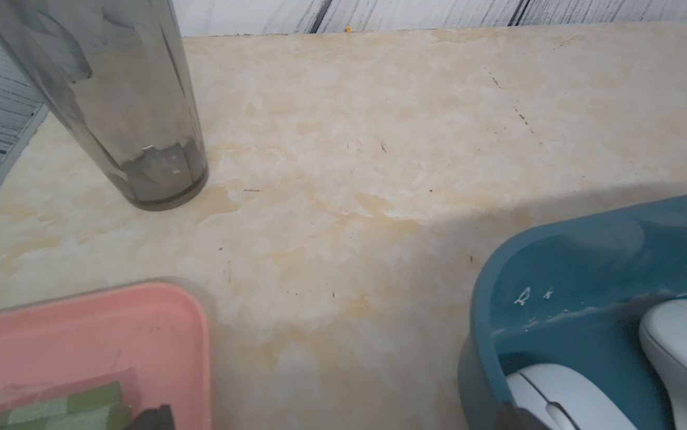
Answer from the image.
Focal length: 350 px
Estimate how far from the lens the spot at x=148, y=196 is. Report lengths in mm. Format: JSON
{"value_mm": 209}
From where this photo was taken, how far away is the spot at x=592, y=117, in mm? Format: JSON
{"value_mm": 303}
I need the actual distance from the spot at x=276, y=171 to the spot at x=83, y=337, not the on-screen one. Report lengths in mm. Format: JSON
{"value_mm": 144}
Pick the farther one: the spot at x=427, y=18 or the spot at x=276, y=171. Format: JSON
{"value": "spot at x=427, y=18"}
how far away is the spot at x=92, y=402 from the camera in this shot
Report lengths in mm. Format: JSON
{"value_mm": 142}
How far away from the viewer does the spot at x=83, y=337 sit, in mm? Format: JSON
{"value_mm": 169}
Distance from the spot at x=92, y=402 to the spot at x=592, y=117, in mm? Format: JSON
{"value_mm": 380}
